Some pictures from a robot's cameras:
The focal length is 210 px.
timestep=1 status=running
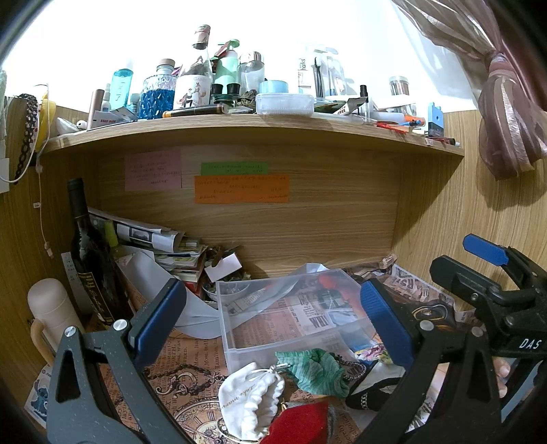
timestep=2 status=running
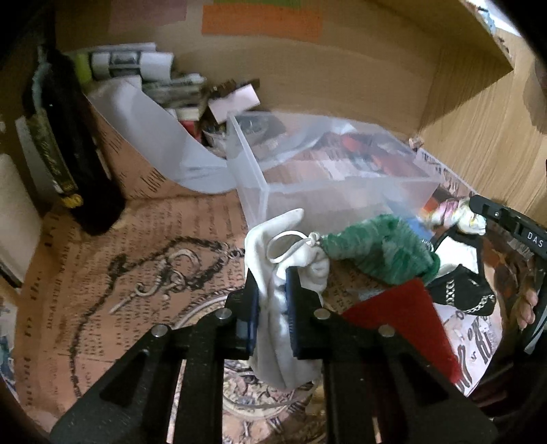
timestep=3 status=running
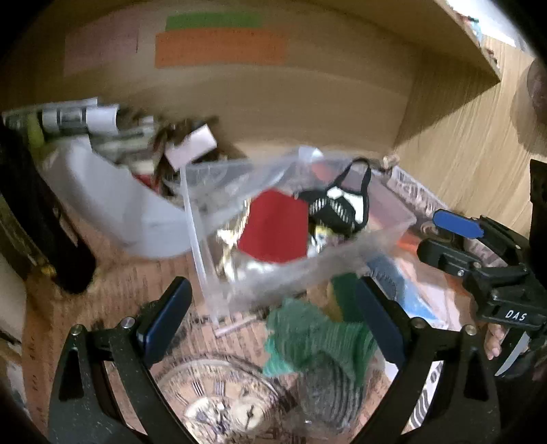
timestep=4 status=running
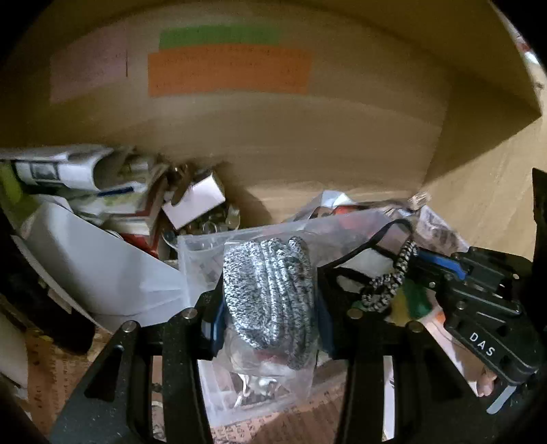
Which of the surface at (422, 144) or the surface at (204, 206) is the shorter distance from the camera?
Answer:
The surface at (204, 206)
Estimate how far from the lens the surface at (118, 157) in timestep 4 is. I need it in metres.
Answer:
~0.195 m
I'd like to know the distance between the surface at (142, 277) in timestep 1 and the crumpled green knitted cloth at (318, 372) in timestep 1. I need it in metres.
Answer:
~0.303 m
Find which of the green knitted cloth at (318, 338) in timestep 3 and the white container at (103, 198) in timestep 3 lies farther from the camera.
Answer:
The white container
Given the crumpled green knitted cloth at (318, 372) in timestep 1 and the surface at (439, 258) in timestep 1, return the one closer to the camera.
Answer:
The surface at (439, 258) in timestep 1
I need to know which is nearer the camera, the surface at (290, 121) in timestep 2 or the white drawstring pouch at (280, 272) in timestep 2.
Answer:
The white drawstring pouch at (280, 272) in timestep 2
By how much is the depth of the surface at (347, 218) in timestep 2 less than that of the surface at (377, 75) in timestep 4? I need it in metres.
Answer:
0.035 m
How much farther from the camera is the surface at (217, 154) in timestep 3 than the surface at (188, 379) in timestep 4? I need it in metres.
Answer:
0.274 m
